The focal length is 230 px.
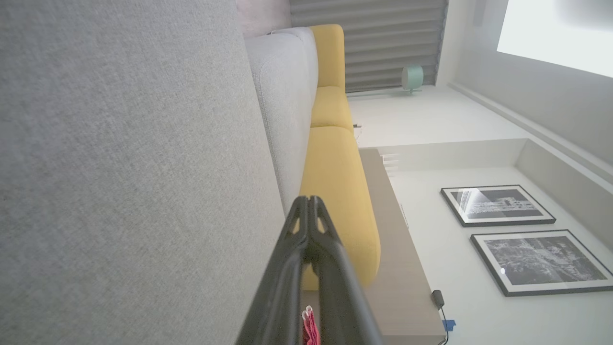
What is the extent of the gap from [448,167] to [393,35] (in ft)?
7.099

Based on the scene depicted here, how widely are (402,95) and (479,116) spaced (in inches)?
43.16

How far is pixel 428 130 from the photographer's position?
2.240 m

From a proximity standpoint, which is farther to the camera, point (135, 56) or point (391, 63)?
point (391, 63)

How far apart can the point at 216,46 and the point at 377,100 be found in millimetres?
3180

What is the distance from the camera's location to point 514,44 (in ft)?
7.082

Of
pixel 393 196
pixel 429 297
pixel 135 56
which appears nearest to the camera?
pixel 135 56

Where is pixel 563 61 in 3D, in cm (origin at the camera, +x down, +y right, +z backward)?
(-95.8, 202.3, -170.9)

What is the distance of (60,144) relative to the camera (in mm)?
114

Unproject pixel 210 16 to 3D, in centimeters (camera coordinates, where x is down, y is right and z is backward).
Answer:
(-19.0, -11.0, -26.2)

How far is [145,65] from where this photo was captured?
165mm

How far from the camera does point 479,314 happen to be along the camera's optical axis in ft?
3.590

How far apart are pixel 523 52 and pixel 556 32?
32.8 centimetres

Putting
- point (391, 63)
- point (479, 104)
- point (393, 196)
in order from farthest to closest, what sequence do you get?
1. point (391, 63)
2. point (479, 104)
3. point (393, 196)

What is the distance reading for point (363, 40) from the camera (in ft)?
10.631

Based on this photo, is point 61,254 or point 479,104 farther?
point 479,104

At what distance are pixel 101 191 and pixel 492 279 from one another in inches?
65.26

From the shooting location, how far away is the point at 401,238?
122.6 cm

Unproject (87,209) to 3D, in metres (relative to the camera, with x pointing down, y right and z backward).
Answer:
(0.015, -0.123, -0.127)

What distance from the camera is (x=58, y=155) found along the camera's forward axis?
113 millimetres

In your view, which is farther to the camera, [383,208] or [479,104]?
[479,104]

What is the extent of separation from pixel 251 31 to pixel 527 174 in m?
2.472

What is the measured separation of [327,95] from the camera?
2.376m
